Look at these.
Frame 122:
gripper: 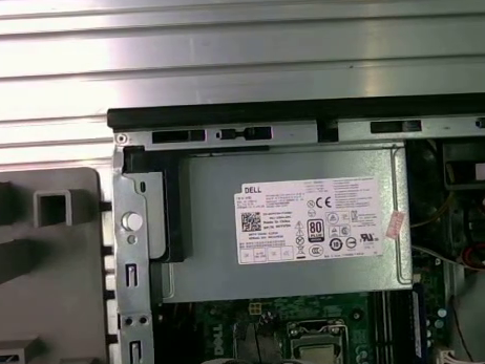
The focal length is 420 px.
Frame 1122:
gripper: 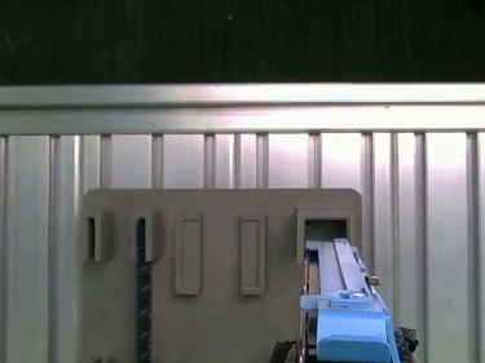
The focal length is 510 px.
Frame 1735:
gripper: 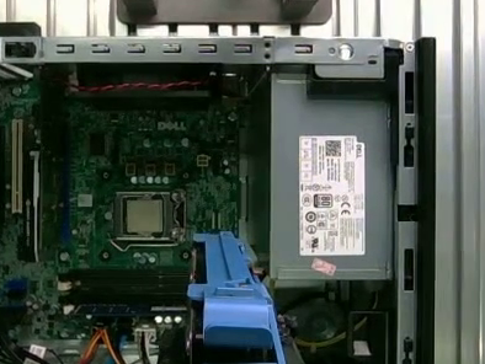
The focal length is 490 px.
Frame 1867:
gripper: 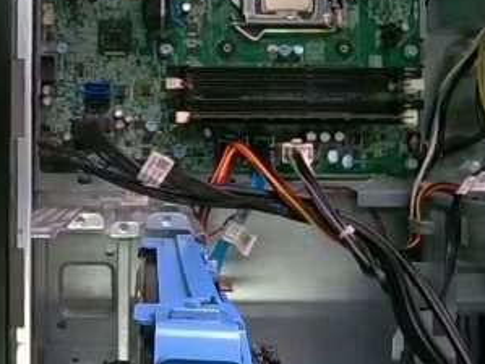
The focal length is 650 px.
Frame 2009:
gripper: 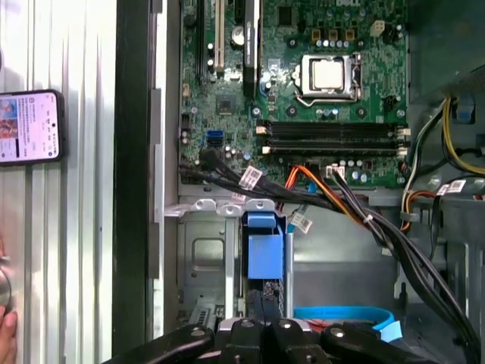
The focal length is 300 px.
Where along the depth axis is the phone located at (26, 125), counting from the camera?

Maybe 32.5 centimeters.

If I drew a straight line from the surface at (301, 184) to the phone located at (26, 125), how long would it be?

About 30.2 centimeters.

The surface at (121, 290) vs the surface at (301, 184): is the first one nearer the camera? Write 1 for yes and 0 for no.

1

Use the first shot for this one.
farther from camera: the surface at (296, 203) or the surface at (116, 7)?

The surface at (116, 7) is further away.

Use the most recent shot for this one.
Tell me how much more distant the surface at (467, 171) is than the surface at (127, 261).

It's 12.5 centimeters farther away.

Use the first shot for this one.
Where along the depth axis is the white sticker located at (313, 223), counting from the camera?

It's about 22.2 centimeters away.

